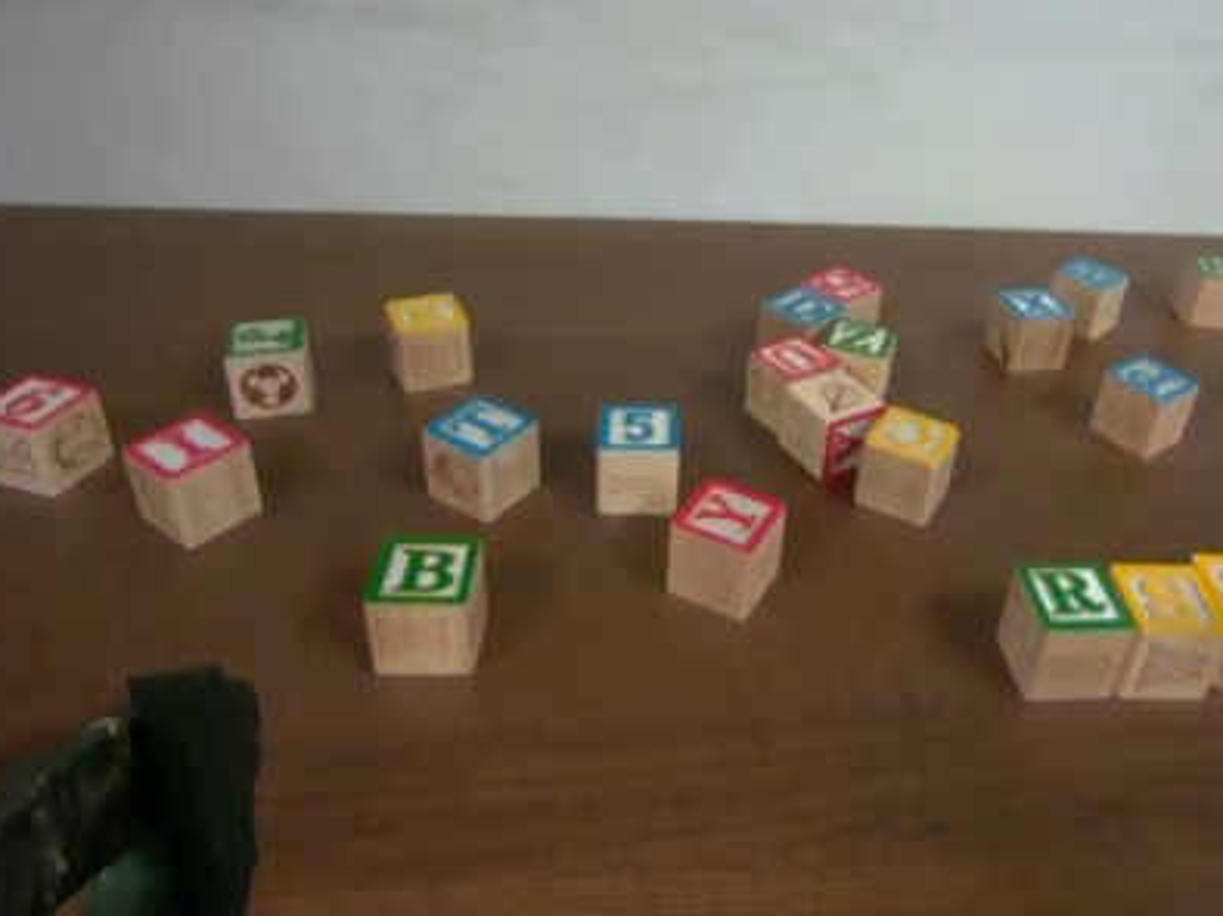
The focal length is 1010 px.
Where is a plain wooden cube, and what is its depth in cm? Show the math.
Pixel: (38, 430)
Endpoints: (15, 386), (71, 487)
Size in pixels = sqrt((71 - 15)^2 + (487 - 386)^2) = 115 px
Physical size ≈ 4.1 cm
Depth = focal length * physical size / size in pixels = 1010 * 4.1 / 115 = 36.0 cm
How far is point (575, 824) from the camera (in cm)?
26.8
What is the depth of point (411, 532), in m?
0.361
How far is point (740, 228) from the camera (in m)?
0.624
